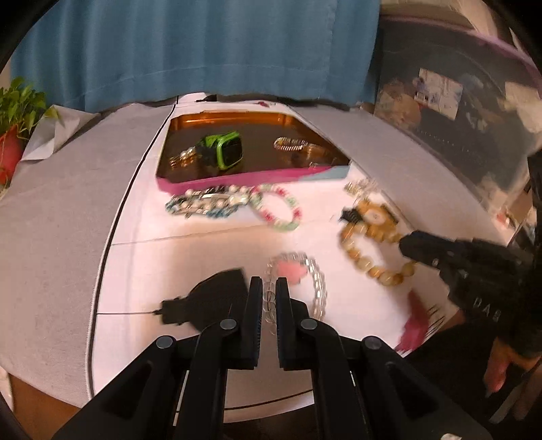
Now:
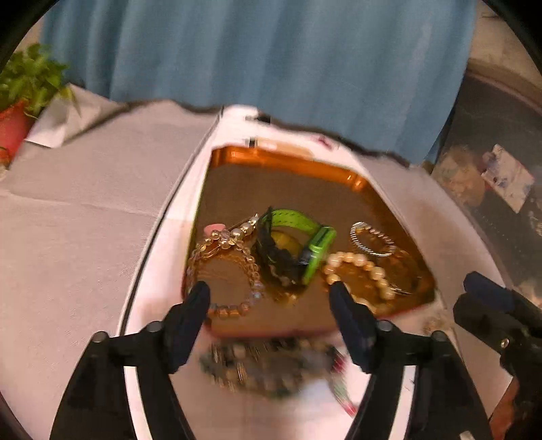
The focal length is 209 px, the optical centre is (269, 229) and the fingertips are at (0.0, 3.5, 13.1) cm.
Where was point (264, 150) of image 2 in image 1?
[210, 113]
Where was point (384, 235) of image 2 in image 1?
[302, 140]
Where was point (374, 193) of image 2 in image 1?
[299, 122]
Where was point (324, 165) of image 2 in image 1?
[257, 113]
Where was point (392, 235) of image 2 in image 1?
[312, 141]
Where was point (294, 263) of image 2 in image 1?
[211, 151]
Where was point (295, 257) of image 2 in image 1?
[210, 147]
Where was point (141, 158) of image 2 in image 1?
[121, 138]
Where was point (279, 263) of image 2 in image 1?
[204, 154]
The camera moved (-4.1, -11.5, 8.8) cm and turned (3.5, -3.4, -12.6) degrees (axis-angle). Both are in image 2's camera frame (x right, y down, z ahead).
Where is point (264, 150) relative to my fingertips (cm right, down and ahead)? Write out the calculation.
Same point in image 1: (210, 113)
Lens distortion: too large to triangulate
Depth ≈ 29.9 cm
Right of the camera ≈ -0.7 cm
Down from the camera ≈ -12.0 cm
From the fingertips = (right, down, depth) - fingertips = (-0.7, -12.0, 29.9) - (0.0, 3.5, 13.1) = (-0.7, -15.5, 16.8) cm
Between the fingers? no
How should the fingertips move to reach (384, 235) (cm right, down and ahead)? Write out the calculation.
Same point in image 1: (302, 140)
Lens distortion: too large to triangulate
Depth ≈ 23.1 cm
Right of the camera ≈ 14.3 cm
Down from the camera ≈ 0.7 cm
From the fingertips = (right, down, depth) - fingertips = (14.3, 0.7, 23.1) - (0.0, 3.5, 13.1) = (14.3, -2.8, 10.0) cm
Between the fingers? no
